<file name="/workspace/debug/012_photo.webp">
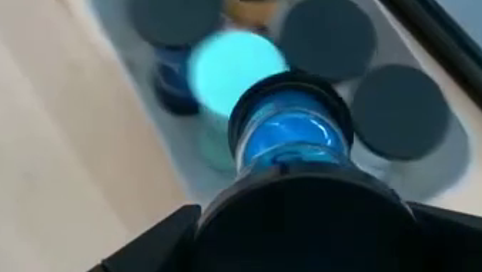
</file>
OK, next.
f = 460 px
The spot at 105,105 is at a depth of 31.4 centimetres.
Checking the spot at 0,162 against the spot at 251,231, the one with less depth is the spot at 251,231.
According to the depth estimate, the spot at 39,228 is 28.6 centimetres from the camera.
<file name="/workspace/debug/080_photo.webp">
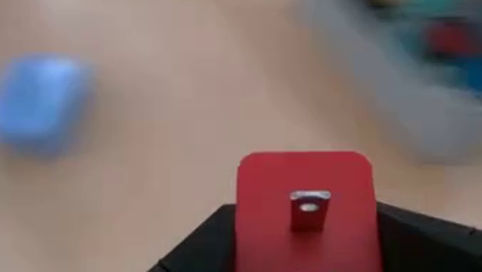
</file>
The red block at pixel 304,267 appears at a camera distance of 8.6 centimetres.
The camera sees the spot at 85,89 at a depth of 32.6 centimetres.
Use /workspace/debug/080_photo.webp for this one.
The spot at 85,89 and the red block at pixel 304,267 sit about 27.3 centimetres from each other.
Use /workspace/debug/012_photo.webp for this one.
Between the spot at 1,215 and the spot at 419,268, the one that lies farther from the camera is the spot at 1,215.
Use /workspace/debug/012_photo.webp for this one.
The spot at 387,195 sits 8.3 centimetres from the camera.
